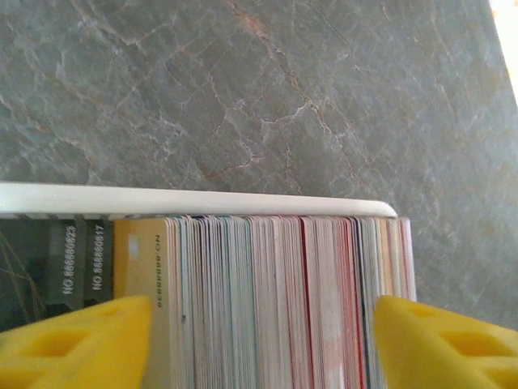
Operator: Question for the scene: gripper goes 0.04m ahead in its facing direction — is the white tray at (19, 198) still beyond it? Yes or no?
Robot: no
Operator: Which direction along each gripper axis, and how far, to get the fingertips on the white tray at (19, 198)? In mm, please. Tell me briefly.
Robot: It's 76mm to the left, 28mm up and 18mm forward.
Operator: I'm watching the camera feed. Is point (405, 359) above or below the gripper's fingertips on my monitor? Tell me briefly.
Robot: Point (405, 359) appears below the gripper's fingertips in the shot.
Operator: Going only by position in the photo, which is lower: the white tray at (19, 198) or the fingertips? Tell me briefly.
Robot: The fingertips are lower in the photo.
